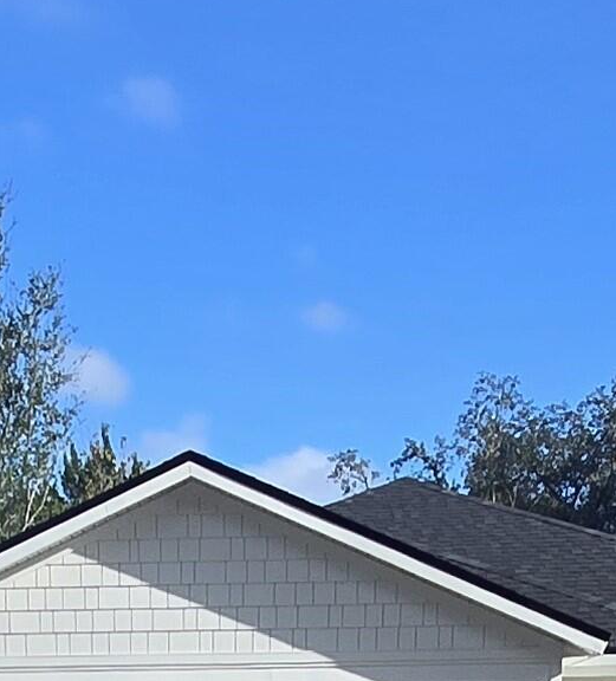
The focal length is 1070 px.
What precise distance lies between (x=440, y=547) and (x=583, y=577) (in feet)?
5.12

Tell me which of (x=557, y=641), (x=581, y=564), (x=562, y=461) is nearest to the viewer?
(x=557, y=641)

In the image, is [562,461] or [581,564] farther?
[562,461]

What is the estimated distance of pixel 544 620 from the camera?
8.28 meters

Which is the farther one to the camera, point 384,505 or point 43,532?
point 384,505

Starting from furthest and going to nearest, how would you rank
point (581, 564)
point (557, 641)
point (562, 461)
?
point (562, 461)
point (581, 564)
point (557, 641)

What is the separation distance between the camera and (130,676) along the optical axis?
862 cm

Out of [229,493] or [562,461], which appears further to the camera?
[562,461]

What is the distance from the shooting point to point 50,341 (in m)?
21.9

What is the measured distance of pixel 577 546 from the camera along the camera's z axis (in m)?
12.1

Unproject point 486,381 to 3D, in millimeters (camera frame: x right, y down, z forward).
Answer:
(7093, 1651, 41771)

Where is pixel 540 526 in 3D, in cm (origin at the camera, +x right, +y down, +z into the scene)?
(286, 229, 1285)

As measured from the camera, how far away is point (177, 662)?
8609 millimetres

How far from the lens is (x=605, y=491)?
40020mm

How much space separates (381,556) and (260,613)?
1.09 m

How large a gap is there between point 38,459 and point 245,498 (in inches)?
544

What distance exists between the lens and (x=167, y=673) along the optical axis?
8.61 meters

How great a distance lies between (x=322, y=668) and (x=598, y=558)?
14.5ft

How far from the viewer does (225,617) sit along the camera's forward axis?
8.64 meters

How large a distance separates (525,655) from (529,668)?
109 mm

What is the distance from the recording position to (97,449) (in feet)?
74.6

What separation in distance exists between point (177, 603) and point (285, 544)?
981mm

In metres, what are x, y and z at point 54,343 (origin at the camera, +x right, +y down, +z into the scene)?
(-5.05, 0.08, 21.89)
